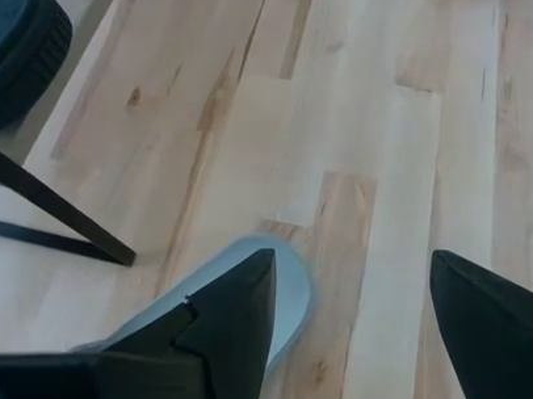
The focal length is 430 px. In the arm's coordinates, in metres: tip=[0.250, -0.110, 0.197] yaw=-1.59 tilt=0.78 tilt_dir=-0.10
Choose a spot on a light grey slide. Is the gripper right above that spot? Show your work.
Light grey slide: at (293, 289)
Going straight down, the gripper lands at: (307, 343)
Error right in the picture ~ -0.012 m
Error up in the picture ~ 0.030 m
Picture right, in the arm's axes = (cos(yaw), sin(yaw)) = (cos(-1.59), sin(-1.59)) = (-0.019, -1.000)
Picture up, in the arm's axes = (-sin(yaw), cos(yaw)) = (1.000, -0.019)
Move = error right * picture right + error up * picture up = -0.012 * (-0.019, -1.000) + 0.030 * (1.000, -0.019) = (0.030, 0.011) m
New position = tip + move = (0.250, -0.110) + (0.030, 0.011) = (0.280, -0.099) m
Distance to move = sqrt(0.030**2 + 0.011**2) = 0.032 m
Lined up (within 0.02 m)? 0.032 >= 0.02, so no
